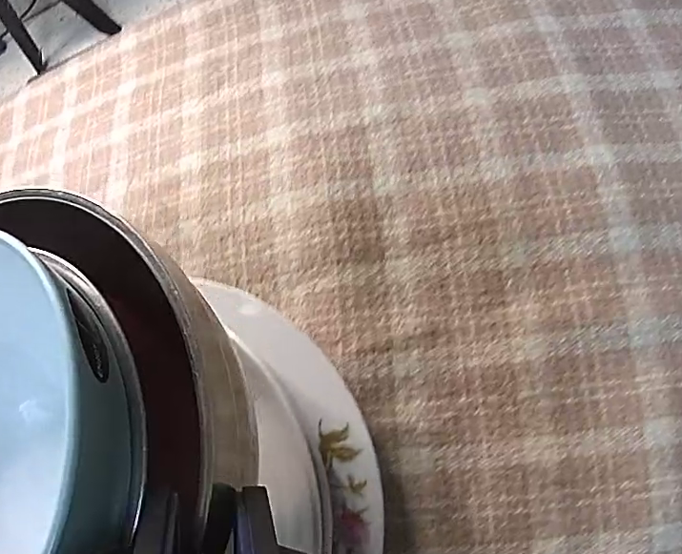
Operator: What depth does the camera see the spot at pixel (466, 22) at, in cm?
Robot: Close to 28.4 centimeters.
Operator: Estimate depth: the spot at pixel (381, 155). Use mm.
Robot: The depth is 266 millimeters.
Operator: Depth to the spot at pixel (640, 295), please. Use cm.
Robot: Depth: 21.6 centimeters.
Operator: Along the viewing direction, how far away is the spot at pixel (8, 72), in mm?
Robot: Approximately 446 millimeters.
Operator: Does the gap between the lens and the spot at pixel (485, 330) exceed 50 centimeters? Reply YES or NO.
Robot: NO
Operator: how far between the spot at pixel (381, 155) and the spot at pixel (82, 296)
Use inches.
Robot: Around 6.9 inches.
